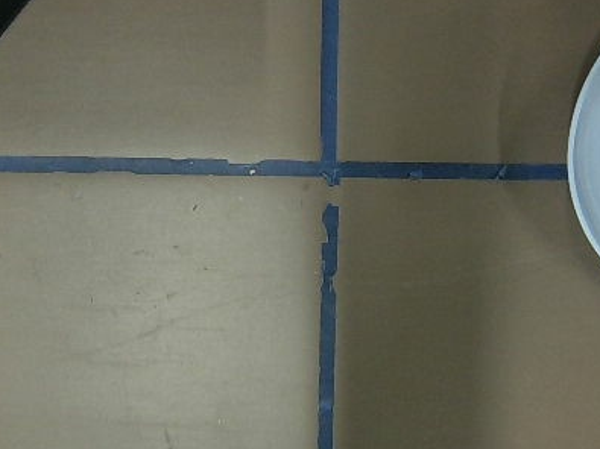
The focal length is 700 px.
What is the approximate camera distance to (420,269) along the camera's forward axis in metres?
0.443

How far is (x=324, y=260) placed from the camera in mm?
443

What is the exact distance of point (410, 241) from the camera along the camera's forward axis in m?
0.440

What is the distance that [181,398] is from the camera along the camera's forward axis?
461 mm

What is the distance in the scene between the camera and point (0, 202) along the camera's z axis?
44.0cm

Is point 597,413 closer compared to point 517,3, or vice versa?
point 517,3

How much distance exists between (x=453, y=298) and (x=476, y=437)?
97 millimetres

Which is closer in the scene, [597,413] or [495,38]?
[495,38]

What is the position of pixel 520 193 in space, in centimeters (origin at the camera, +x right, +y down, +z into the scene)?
(13.6, -1.9, 43.3)

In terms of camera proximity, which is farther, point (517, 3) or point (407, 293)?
point (407, 293)

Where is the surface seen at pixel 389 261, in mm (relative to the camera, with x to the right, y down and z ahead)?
(56, 23, 442)

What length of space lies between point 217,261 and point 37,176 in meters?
0.123

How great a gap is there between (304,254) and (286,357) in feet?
0.228

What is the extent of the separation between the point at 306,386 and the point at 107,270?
0.148 metres

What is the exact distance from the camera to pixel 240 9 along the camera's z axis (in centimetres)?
41.7

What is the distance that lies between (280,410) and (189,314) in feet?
0.286

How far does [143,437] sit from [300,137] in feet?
0.734

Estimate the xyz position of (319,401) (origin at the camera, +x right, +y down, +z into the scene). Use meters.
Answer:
(0.013, 0.116, 0.459)

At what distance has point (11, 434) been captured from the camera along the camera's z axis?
46.7 cm

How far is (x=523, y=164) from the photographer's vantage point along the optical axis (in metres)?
0.430

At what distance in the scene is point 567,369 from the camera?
452 millimetres
